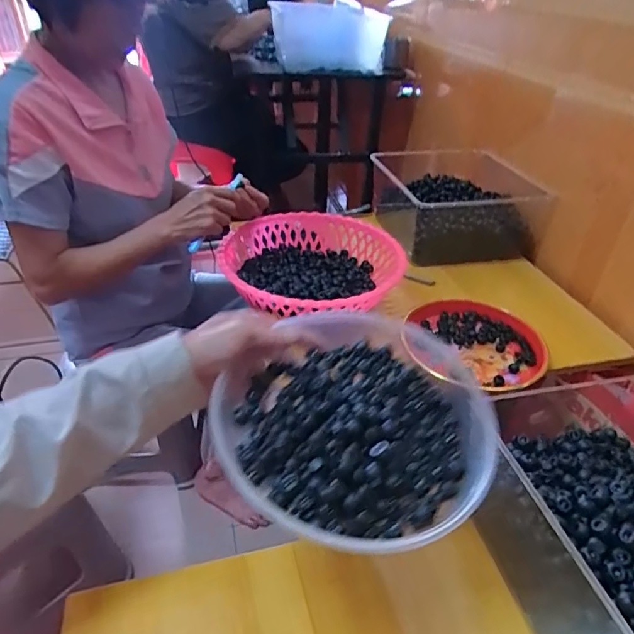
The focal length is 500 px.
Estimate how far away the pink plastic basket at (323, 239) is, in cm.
85.6
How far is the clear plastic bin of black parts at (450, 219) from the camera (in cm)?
114.2
